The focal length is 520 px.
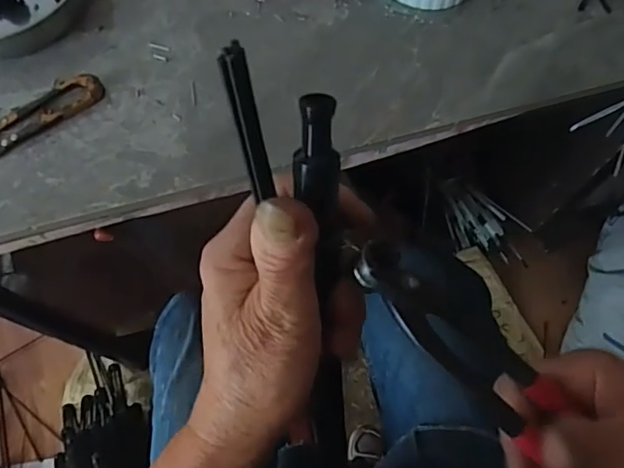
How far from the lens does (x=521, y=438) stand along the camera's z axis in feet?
0.687

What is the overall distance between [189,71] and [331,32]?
11.5cm

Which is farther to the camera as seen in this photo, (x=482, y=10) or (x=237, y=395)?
(x=482, y=10)

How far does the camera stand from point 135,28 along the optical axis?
0.417 metres

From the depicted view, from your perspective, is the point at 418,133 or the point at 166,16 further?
the point at 166,16

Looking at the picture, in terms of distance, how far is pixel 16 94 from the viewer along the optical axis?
0.399 m

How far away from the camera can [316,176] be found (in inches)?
7.82

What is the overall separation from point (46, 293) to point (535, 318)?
1.052 metres

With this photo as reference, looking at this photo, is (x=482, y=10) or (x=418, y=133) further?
(x=482, y=10)

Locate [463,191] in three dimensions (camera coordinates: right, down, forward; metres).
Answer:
(0.352, -0.098, 1.181)

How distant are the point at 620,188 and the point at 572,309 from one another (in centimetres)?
27.7

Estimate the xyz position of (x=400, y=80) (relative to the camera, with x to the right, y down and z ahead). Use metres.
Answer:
(0.069, -0.117, 0.397)

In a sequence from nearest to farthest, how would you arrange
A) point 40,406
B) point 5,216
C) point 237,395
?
point 237,395 → point 5,216 → point 40,406

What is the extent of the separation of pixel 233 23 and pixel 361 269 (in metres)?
0.285

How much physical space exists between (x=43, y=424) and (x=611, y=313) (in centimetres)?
114.0

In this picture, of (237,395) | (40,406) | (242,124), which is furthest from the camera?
(40,406)

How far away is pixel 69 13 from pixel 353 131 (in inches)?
9.50

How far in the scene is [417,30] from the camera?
41.4 centimetres

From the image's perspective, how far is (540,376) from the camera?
9.03 inches

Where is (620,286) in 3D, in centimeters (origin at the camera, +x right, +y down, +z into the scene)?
(60.1, 10.2, 96.9)

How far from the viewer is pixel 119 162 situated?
37.2 cm

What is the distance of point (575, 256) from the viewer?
1.078m

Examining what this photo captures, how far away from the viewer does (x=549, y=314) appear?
1100 mm
